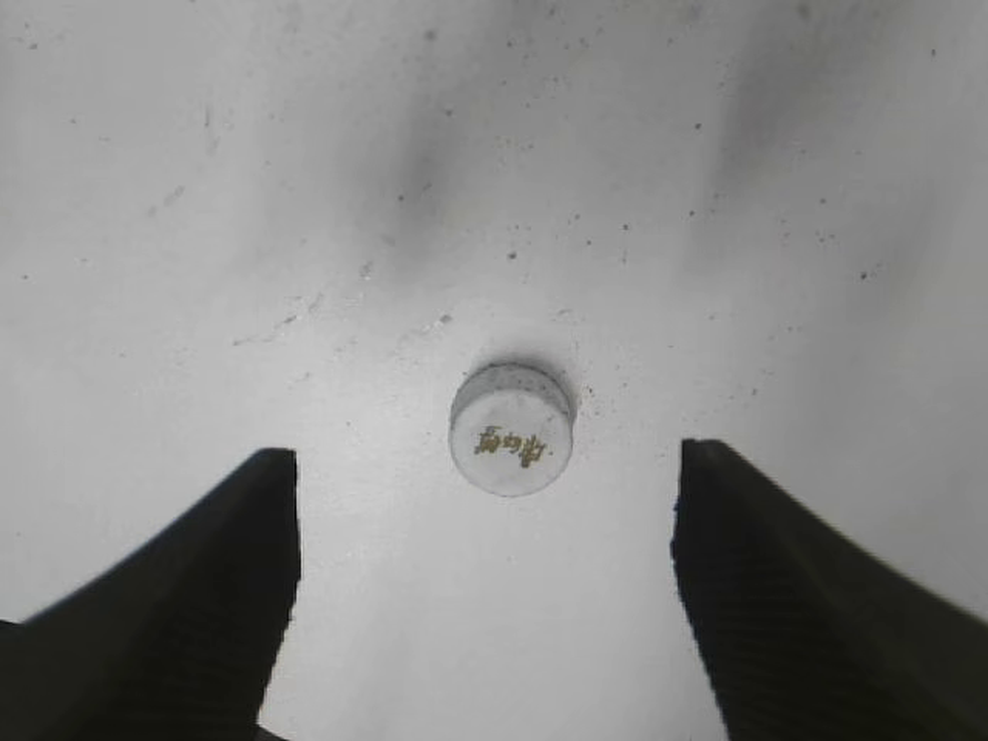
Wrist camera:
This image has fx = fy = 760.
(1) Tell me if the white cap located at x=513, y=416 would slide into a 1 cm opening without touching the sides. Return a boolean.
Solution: false
